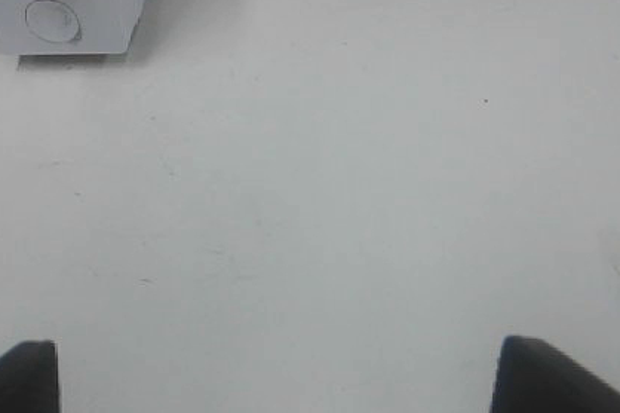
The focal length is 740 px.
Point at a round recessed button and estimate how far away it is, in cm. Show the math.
Location: (49, 20)
Edges: (25, 20), (77, 20)
Apparent size = 77 − 25 = 52 px
Actual size ≈ 3.5 cm
Depth = focal length × actual size / apparent size = 740 × 3.5 / 52 = 49.8 cm
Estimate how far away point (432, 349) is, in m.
0.388
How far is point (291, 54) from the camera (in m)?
0.543
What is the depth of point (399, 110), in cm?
50.2
